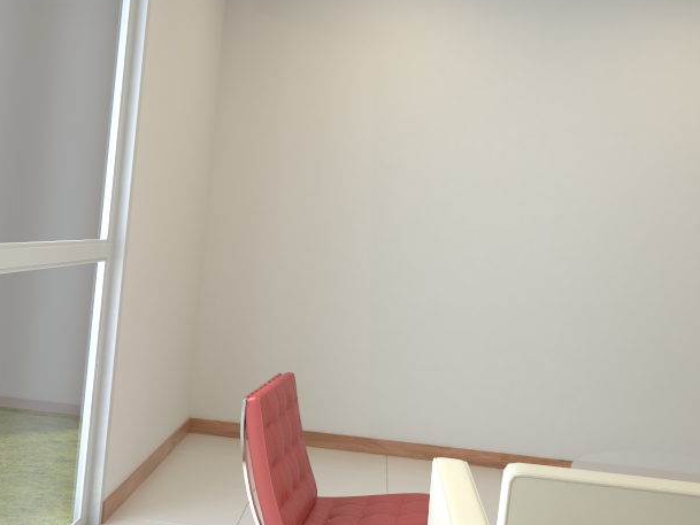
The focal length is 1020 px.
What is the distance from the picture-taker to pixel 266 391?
3713 mm

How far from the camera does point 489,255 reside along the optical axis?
659 cm

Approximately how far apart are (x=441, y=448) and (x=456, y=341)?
68 centimetres

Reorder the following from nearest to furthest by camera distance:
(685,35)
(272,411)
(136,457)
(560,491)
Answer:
(560,491)
(272,411)
(136,457)
(685,35)

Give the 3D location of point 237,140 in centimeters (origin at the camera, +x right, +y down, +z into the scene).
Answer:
(-74, -80, 661)

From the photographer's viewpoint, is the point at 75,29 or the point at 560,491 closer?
the point at 560,491

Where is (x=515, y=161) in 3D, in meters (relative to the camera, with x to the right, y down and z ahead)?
(1.05, -0.65, 6.57)

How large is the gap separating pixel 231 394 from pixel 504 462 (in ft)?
5.79

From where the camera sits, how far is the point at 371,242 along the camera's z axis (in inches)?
260

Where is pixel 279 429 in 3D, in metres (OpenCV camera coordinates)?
(-0.26, 0.60, 3.74)

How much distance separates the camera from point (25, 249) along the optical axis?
134 inches

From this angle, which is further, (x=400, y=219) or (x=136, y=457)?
(x=400, y=219)

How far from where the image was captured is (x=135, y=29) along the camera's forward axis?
14.8 ft

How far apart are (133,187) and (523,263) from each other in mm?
2902

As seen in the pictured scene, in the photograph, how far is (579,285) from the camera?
6582mm

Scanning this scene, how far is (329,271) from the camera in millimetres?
6627

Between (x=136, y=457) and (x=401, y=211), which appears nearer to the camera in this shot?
(x=136, y=457)

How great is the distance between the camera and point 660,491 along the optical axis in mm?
2360

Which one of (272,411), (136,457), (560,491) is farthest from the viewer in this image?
(136,457)

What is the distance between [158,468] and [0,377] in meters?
2.50

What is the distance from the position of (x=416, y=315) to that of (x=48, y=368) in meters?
3.20

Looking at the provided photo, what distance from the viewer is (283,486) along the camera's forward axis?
3.65 metres

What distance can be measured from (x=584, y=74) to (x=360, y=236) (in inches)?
69.1
